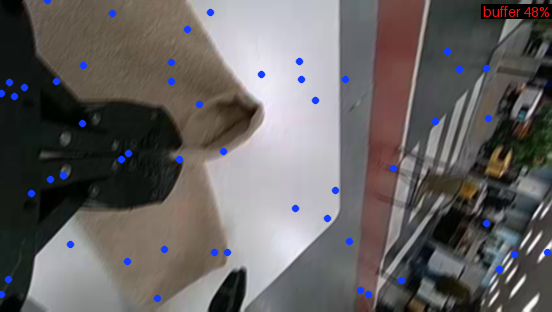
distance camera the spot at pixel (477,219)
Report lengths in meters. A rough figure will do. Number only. 8.4
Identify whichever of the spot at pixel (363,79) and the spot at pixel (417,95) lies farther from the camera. spot at pixel (417,95)
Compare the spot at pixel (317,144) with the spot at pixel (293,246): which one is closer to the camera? spot at pixel (317,144)
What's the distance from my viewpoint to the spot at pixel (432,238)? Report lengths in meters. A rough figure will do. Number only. 8.1
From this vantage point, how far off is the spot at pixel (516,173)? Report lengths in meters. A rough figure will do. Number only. 8.4
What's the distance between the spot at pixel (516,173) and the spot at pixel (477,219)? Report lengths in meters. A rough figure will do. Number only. 1.8
